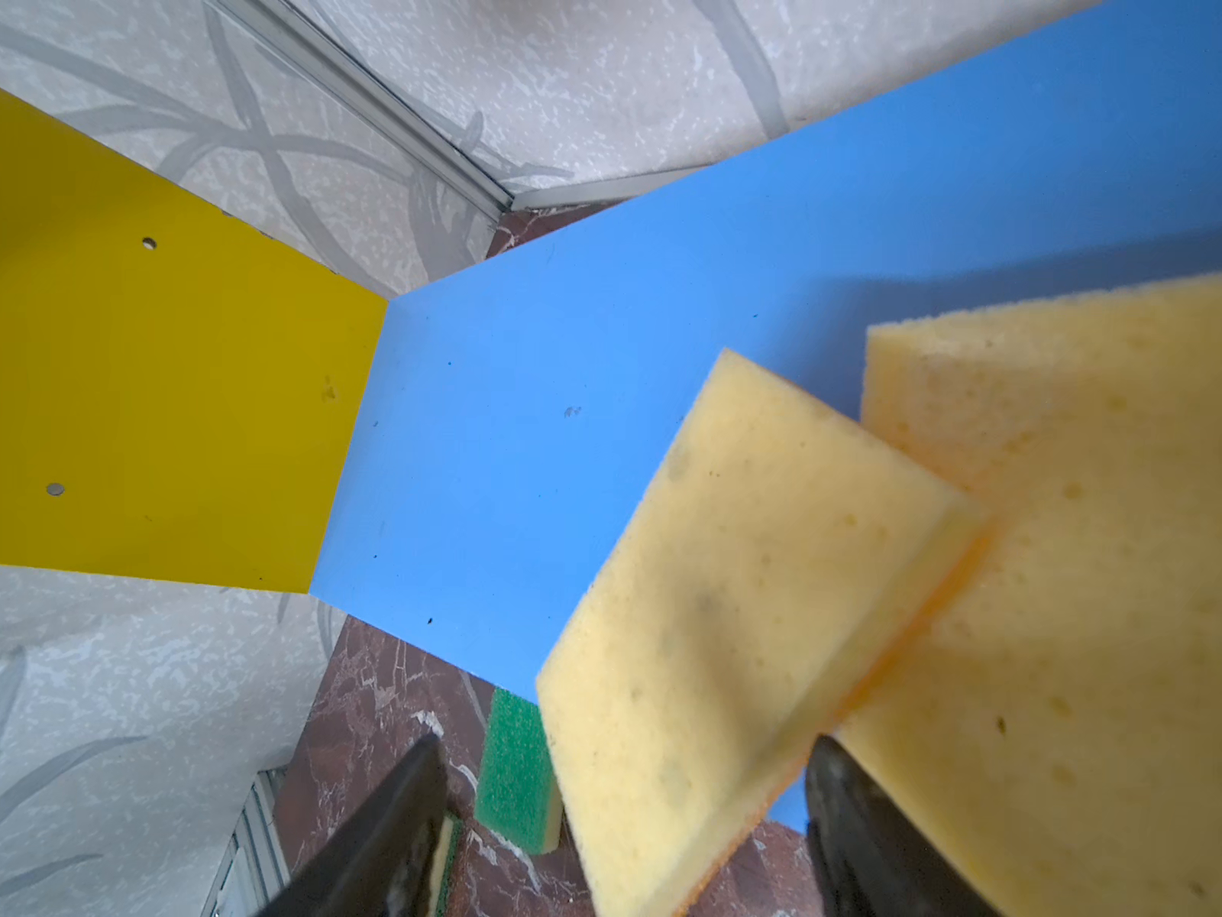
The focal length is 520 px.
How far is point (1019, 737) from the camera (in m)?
0.088
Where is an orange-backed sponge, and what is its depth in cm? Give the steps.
Location: (745, 571)
Endpoints: (587, 881), (861, 428)
Size in pixels = √((861 − 587)² + (881 − 428)²) = 529 px
True size ≈ 11.6 cm
Distance = focal length × true size / size in pixels = 520 × 11.6 / 529 = 11.4 cm
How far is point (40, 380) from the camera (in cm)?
24.9
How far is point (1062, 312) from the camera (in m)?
0.098
